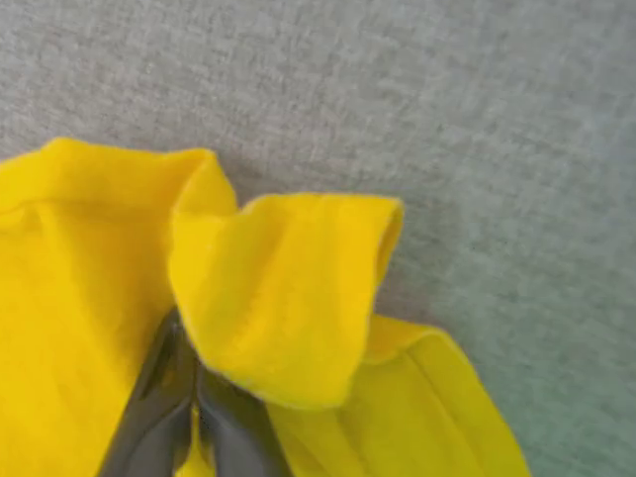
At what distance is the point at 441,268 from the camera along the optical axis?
90 millimetres

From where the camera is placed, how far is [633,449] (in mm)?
90

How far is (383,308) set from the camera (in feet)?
0.301

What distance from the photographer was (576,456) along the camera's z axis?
0.091 meters

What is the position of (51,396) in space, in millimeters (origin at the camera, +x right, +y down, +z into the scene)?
(-62, 38, 103)

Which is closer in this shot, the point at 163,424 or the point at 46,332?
the point at 163,424

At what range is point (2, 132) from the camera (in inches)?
3.84

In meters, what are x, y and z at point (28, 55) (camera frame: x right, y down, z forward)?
(-0.061, -0.040, 0.094)

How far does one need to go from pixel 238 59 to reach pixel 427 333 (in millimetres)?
58

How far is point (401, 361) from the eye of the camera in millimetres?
88

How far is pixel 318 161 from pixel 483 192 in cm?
2.7

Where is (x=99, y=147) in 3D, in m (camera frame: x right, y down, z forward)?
(-0.041, -0.018, 0.088)

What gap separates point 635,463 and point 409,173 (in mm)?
60

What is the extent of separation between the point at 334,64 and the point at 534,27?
0.097 feet

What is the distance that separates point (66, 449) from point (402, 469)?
0.244 ft

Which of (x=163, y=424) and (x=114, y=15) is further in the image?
(x=114, y=15)

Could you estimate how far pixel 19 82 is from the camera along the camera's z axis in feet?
0.312

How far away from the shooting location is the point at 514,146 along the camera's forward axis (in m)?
0.086

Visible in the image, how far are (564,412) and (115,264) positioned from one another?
3.27 inches

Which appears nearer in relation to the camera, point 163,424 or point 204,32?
point 163,424

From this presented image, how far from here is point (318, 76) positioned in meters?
0.088
